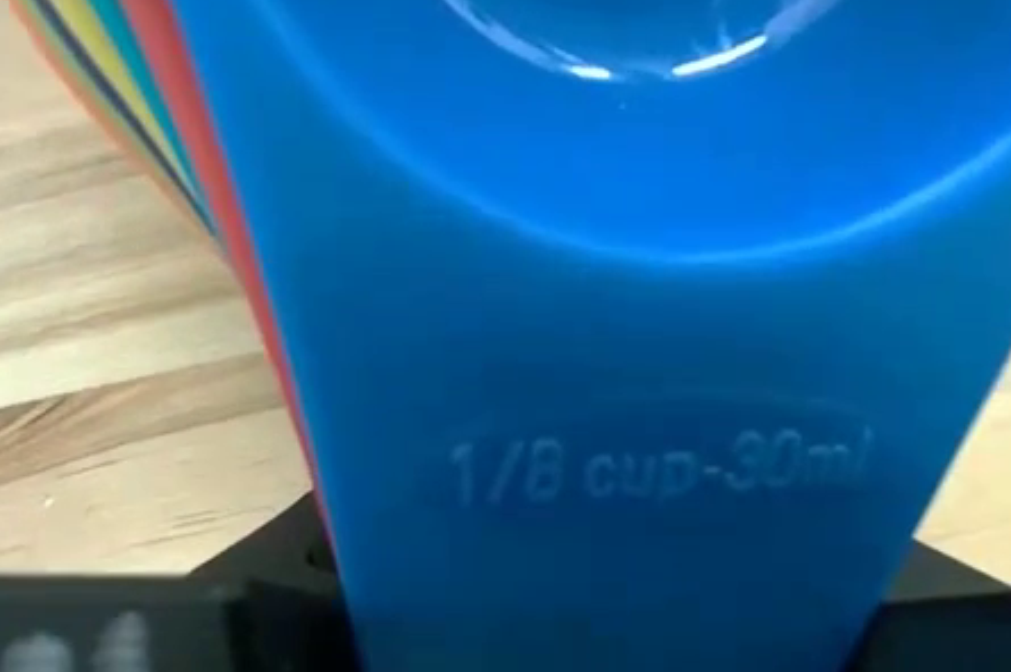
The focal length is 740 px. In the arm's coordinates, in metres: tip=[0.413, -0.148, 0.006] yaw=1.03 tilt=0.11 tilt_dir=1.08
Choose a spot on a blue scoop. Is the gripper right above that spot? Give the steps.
Blue scoop: pixel (807, 207)
Spot straight below the gripper: (537, 389)
Gap right in the image ≈ 0.006 m
Gap up in the image ≈ 0.044 m
Image right, in the arm's axes = (cos(yaw), sin(yaw)) = (cos(1.03), sin(1.03)) = (0.515, 0.857)
Image up, in the arm's axes = (-sin(yaw), cos(yaw)) = (-0.857, 0.515)
Move = gap right · image right + gap up · image up = 0.006 · (0.515, 0.857) + 0.044 · (-0.857, 0.515) = (-0.035, 0.028) m
Target = tip + move = (0.413, -0.148) + (-0.035, 0.028) = (0.378, -0.120) m
Distance to move = √((-0.035)² + 0.028²) = 0.045 m
Lined up (within 0.02 m)? 0.045 ≥ 0.02, so no
